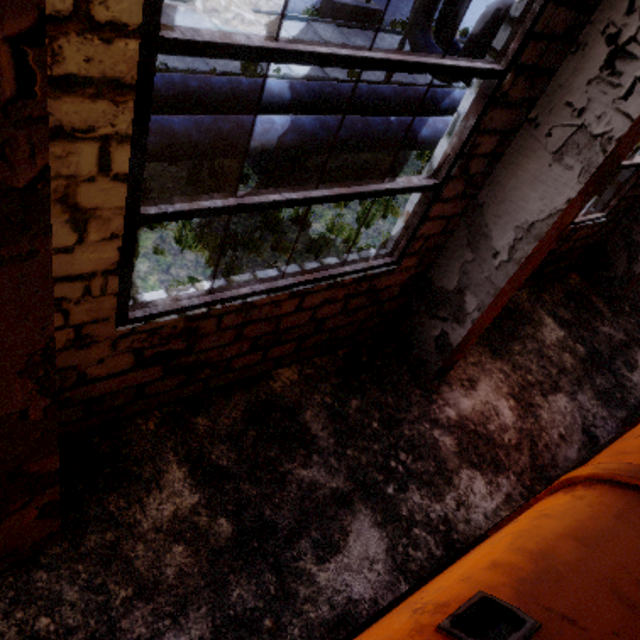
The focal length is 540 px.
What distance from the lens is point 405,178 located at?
4.70 meters

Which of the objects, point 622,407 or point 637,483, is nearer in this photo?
point 637,483

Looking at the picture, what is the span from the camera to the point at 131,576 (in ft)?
14.0

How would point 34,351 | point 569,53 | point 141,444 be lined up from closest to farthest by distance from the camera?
point 34,351, point 569,53, point 141,444

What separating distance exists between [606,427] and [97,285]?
22.1ft

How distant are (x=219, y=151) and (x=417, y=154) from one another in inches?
207

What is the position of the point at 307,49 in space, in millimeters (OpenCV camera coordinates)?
(-66, -1523, 3061)

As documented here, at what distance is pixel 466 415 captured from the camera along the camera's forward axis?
21.2 feet

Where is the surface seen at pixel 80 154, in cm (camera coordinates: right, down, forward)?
(-120, -83, 280)

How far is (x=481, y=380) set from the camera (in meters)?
6.95

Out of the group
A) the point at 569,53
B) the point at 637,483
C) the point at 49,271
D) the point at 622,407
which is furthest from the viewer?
the point at 622,407

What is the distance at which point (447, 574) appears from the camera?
12.1 ft

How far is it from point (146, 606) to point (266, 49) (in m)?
3.95

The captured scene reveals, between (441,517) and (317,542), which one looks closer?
(317,542)

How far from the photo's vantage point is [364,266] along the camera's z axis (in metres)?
5.30

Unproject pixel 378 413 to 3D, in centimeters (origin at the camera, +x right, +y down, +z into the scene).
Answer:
(67, 105, 606)

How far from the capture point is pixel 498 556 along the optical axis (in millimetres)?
3526

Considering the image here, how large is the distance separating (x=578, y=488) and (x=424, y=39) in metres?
11.6

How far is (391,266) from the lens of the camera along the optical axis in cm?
558

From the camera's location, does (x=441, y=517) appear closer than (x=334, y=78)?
Yes

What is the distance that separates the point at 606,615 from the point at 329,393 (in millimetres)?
3534

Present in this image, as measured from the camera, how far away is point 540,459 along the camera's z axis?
258 inches

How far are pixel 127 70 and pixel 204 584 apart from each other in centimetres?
373
